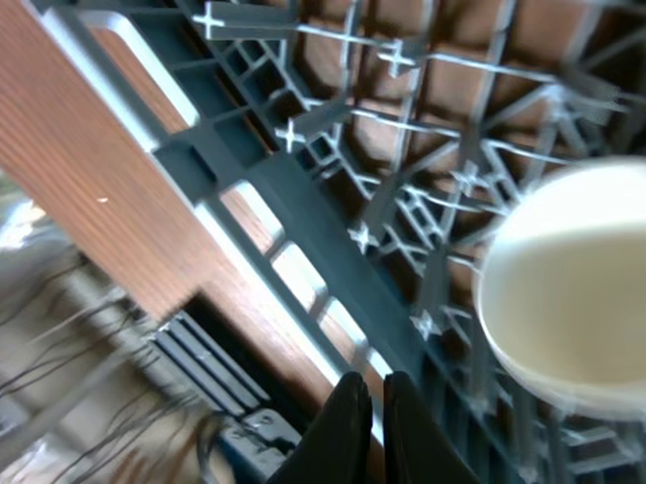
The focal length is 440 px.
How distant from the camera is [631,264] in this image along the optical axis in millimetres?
139

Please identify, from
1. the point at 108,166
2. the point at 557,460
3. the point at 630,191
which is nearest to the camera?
the point at 630,191

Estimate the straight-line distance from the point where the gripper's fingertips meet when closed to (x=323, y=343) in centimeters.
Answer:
12.0

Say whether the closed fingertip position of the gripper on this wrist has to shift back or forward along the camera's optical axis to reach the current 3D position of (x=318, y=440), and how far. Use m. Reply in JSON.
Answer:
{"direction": "back", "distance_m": 0.028}

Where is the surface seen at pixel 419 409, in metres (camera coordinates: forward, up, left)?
(0.075, -0.029, -0.017)

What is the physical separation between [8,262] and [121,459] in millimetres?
831

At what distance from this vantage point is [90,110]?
0.327 metres

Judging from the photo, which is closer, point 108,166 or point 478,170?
point 478,170

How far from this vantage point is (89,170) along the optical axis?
1.150 feet

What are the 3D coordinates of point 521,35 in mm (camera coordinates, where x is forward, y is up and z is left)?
(214, 106, -102)

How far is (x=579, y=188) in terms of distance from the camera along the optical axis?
0.467 feet

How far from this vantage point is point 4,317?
1.400m

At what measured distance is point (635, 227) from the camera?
5.37 inches

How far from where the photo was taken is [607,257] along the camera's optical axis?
14.2 cm

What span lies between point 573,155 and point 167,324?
1.050ft

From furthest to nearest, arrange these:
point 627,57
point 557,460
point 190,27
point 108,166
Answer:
point 108,166, point 557,460, point 190,27, point 627,57

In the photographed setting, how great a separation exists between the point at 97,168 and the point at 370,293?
232 millimetres

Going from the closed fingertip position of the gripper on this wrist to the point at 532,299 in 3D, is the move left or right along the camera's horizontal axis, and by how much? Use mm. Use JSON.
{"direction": "right", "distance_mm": 67}

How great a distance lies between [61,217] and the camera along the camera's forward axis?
0.381 metres

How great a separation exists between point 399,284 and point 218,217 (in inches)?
5.45

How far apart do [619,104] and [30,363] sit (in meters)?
1.715

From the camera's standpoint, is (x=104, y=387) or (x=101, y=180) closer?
(x=101, y=180)

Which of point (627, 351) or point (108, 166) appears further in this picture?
point (108, 166)

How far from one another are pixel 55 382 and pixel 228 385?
55.63 inches

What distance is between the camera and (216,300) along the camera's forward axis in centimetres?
36.6

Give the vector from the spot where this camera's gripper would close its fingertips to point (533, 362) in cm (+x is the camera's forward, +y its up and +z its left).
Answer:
(5.0, -0.8, -6.4)

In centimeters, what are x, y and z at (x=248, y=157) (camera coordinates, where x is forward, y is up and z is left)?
(23.5, 4.4, 3.9)
